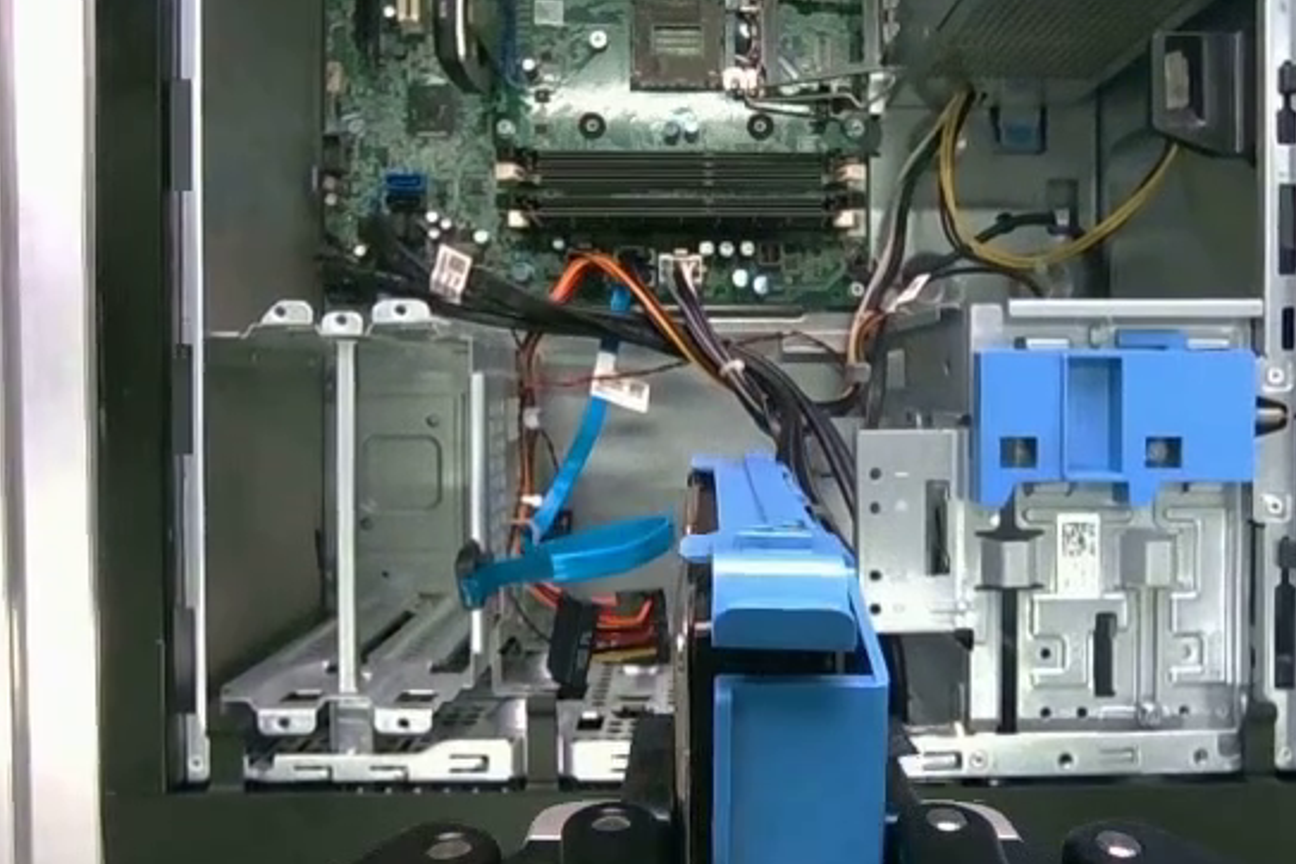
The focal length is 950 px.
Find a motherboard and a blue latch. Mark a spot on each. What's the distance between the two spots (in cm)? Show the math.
Motherboard: at (607, 17), depth: about 42.2 cm
Blue latch: at (1144, 416), depth: about 27.2 cm
Gap across the image: about 24.4 cm
Depth gap = 42.2 - 27.2 = 15.0 cm
Straight-line distance = sqrt(gap across the image^2 + depth gap^2) = sqrt(24.4^2 + 15.0^2) = 28.6 cm
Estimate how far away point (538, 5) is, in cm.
42.3
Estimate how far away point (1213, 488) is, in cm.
28.1
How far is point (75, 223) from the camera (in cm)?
43.8
